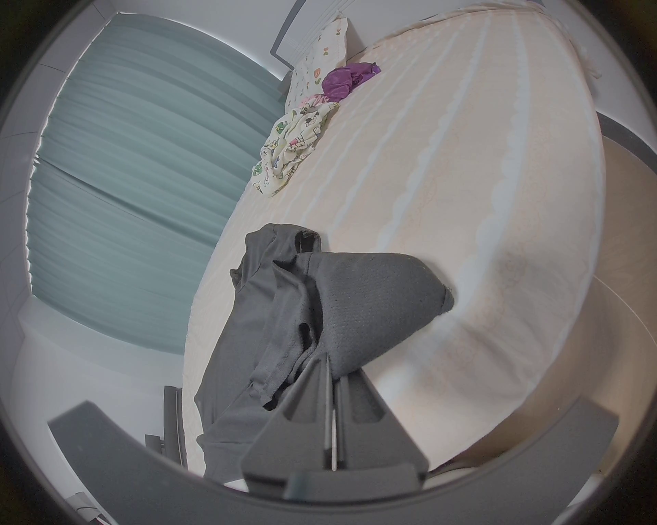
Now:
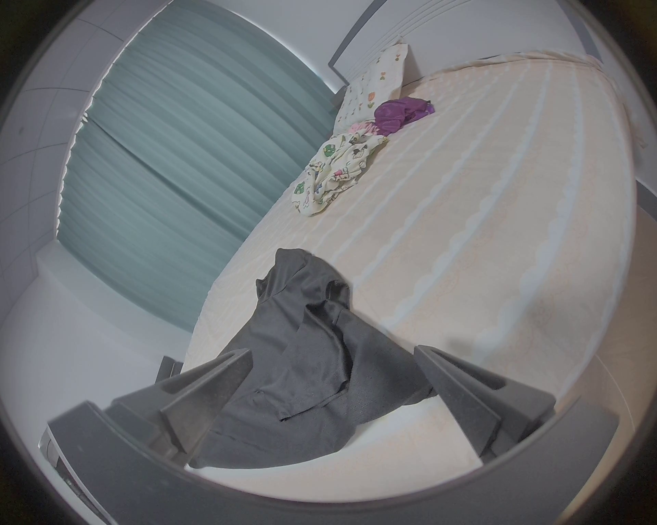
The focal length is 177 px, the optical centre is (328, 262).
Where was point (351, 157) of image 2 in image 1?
[305, 125]
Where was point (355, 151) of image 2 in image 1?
[308, 120]
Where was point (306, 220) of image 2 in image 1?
[270, 200]
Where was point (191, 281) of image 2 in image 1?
[172, 302]
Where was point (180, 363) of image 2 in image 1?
[180, 389]
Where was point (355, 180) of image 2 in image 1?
[312, 147]
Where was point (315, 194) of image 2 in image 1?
[274, 169]
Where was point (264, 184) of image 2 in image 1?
[225, 185]
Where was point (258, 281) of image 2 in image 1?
[232, 271]
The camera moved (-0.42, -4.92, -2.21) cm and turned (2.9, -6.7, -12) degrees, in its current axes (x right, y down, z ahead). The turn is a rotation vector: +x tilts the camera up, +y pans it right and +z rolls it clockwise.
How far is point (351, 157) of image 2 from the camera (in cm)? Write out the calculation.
Match in image 1: (305, 125)
Lens distortion: too large to triangulate
Depth by eye ≈ 39.8 cm
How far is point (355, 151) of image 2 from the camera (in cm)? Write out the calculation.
Match in image 1: (308, 120)
Lens distortion: too large to triangulate
Depth by eye ≈ 41.3 cm
